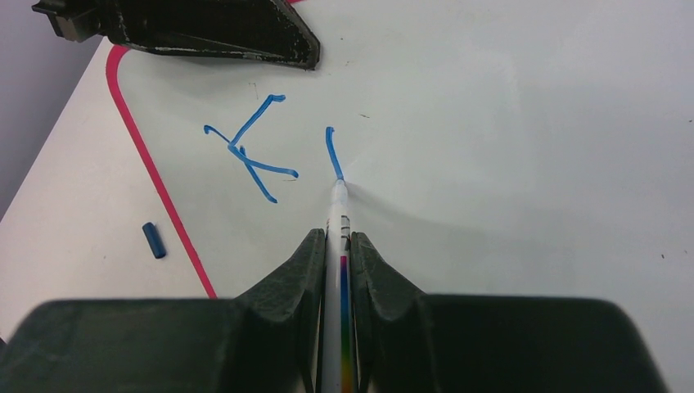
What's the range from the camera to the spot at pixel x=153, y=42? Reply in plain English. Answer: Close to 15.0 cm.
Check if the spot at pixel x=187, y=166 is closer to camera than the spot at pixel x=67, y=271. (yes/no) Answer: Yes
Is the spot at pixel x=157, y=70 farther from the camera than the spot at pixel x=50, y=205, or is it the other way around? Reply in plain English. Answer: Looks like the spot at pixel x=50, y=205.
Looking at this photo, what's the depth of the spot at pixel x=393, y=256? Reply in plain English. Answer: Approximately 20.3 cm.
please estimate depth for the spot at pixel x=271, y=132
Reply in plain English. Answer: Approximately 18.4 cm.
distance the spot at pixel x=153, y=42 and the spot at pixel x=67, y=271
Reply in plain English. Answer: Looks like 39.4 cm.
